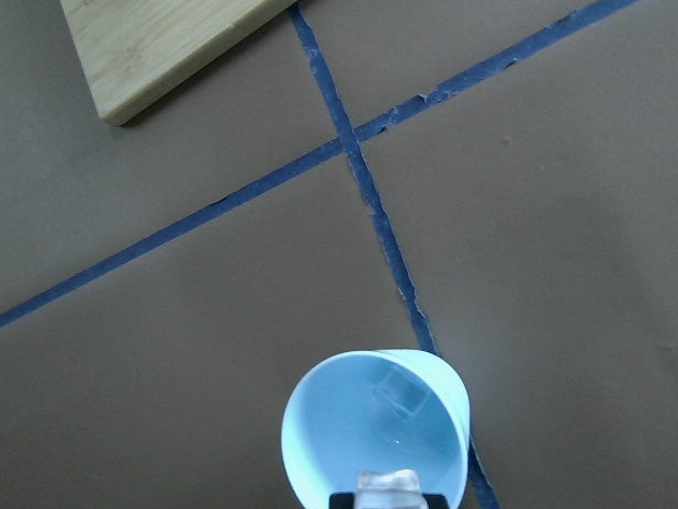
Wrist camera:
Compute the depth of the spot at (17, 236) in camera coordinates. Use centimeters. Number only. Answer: 40
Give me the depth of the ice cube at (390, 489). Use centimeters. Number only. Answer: 15
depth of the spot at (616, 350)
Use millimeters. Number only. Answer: 244
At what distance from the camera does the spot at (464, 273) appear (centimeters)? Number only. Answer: 27
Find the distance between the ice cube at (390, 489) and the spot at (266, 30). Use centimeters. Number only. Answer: 28
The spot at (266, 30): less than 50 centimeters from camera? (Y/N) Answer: Y.
